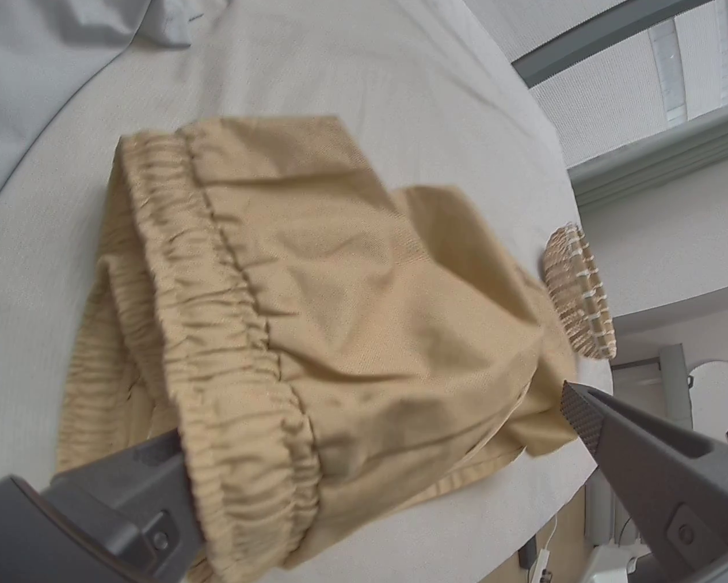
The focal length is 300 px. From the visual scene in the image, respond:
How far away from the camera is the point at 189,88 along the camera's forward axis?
156 mm

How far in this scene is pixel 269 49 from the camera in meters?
0.195

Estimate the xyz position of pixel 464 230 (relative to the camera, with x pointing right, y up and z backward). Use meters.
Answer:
(0.068, 0.041, -0.191)

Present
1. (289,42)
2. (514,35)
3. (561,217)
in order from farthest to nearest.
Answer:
(514,35) → (561,217) → (289,42)

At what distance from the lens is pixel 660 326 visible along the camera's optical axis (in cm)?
160.6

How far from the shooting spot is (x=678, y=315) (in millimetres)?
1359

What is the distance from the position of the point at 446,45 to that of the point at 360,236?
1.781ft

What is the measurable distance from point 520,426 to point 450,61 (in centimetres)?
56.6

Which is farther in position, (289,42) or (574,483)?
(574,483)

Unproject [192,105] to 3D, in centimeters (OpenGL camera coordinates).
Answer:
(-11.4, 11.1, -15.7)

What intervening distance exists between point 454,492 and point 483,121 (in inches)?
21.89

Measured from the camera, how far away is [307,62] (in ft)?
0.718

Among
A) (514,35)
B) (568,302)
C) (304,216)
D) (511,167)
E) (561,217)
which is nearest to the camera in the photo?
(304,216)

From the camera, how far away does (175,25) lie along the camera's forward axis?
136mm

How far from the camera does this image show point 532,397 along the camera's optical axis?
0.714 ft

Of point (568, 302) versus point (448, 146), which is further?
point (568, 302)

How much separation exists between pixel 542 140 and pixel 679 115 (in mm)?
1094

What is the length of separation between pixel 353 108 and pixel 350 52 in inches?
3.20

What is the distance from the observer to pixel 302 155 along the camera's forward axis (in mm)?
146

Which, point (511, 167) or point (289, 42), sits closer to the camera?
point (289, 42)

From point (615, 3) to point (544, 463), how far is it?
163.7 cm

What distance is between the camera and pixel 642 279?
1319 millimetres

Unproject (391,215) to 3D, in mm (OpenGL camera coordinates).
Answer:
(16, 45, -174)
